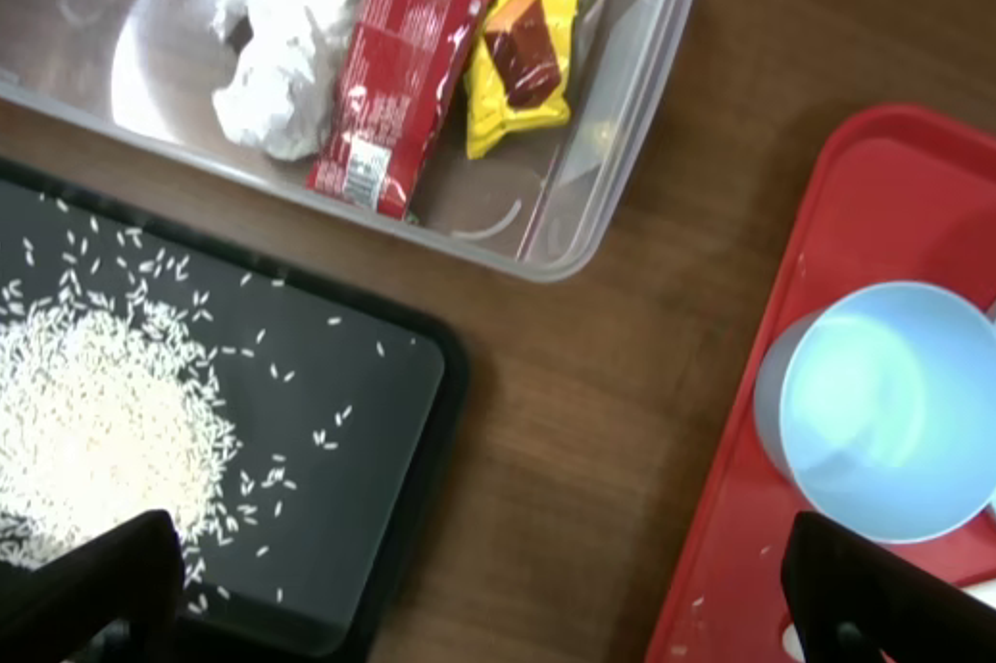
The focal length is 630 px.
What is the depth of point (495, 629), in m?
0.311
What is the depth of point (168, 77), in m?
0.295
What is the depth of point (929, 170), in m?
0.332
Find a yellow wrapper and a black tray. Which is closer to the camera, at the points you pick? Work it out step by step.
Yellow wrapper: pixel (522, 50), depth: about 26.6 cm
Black tray: pixel (356, 521), depth: about 30.1 cm
Comparison: 26.6 < 30.1
Closer to the camera: yellow wrapper
